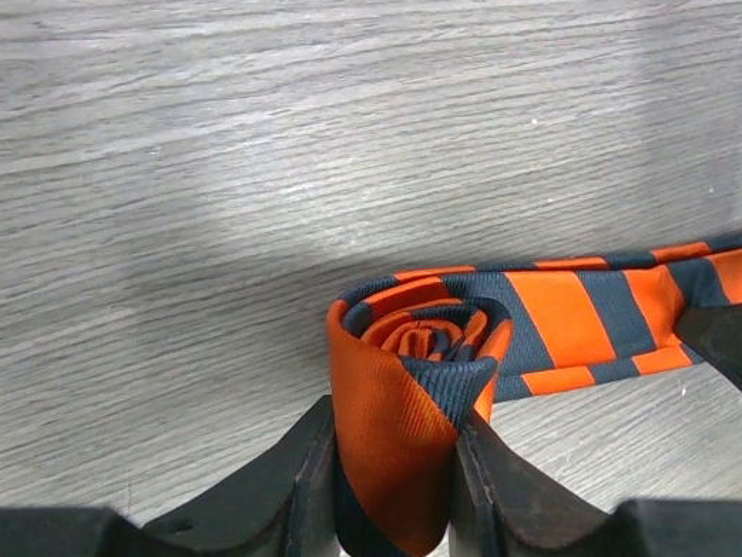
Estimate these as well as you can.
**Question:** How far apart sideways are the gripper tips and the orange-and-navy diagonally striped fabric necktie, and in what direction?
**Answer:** 0.016 m right

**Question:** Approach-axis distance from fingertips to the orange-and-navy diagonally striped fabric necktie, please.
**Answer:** about 0.008 m

